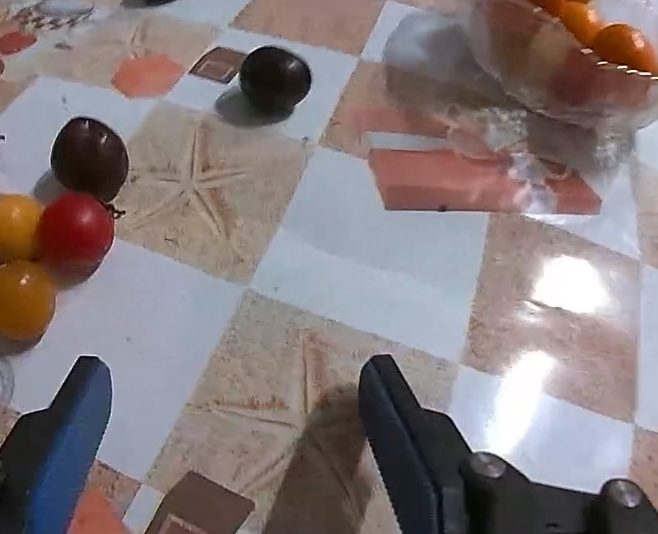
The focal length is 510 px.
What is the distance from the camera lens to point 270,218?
6.30 inches

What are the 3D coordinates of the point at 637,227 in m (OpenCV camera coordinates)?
(0.127, -0.014, 0.177)

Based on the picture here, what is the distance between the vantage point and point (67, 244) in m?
0.128

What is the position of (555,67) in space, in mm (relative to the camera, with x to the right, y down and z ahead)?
(91, -74, 171)

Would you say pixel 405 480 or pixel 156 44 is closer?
pixel 405 480

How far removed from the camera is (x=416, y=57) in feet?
0.714

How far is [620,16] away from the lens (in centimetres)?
21.2

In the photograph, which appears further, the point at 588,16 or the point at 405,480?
the point at 588,16

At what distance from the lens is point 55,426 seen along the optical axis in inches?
3.22

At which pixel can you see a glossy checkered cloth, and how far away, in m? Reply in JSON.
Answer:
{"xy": [410, 253], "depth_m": 0.158}

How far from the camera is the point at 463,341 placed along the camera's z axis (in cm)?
14.4

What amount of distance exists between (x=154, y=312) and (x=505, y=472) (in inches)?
4.05

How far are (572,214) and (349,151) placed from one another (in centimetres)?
8.9

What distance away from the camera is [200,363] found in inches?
5.20

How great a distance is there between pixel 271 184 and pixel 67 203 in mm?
67

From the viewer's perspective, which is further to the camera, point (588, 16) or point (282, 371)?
point (588, 16)

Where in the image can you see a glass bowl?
(657, 81)

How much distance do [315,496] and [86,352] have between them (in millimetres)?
74

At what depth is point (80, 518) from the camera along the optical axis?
10.5cm
